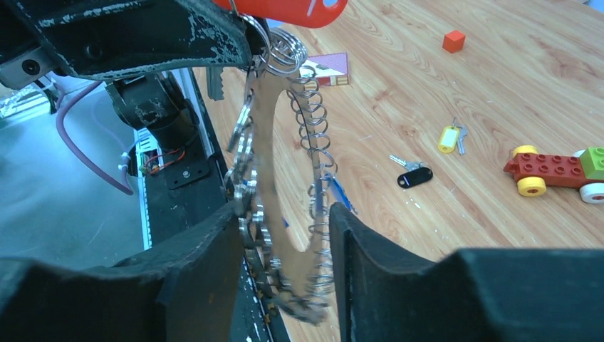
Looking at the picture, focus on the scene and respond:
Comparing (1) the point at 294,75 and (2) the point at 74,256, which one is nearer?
(1) the point at 294,75

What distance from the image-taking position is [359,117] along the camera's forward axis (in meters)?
0.493

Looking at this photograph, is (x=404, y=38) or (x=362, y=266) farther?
(x=404, y=38)

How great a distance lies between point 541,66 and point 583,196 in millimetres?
247

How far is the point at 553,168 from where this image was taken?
35.8 cm

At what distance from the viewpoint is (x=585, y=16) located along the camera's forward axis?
0.533 metres

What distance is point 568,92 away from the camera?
450mm

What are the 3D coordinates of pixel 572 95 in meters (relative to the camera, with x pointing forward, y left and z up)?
(0.445, -0.402, 0.108)

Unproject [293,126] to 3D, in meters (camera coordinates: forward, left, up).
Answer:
(0.508, 0.010, 0.071)

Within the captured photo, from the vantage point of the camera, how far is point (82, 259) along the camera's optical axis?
431 mm

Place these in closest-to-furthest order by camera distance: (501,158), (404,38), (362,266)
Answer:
(362,266)
(501,158)
(404,38)

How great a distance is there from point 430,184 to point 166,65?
371mm

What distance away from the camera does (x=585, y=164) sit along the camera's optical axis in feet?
1.138

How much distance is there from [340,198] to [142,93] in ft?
0.991

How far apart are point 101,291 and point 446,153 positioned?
1.487 ft

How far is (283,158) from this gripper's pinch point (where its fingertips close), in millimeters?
326

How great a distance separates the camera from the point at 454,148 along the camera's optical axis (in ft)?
1.408

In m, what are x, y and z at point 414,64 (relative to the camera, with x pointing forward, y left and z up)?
(0.540, -0.206, 0.186)

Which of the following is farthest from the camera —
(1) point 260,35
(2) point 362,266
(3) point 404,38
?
(3) point 404,38

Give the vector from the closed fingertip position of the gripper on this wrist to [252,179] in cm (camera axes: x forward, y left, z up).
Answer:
(-2.6, 1.3, 1.4)

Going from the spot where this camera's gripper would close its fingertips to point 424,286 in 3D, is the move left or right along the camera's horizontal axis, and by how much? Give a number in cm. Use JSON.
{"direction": "right", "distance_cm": 2.1}

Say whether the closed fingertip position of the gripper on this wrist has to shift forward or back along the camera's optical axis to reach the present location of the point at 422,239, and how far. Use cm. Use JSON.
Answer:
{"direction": "forward", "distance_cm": 21.8}

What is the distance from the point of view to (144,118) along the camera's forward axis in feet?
1.383

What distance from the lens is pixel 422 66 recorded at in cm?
53.4

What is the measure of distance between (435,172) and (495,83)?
205 mm

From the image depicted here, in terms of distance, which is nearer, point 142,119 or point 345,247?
point 345,247

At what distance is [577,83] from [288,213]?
0.474 metres
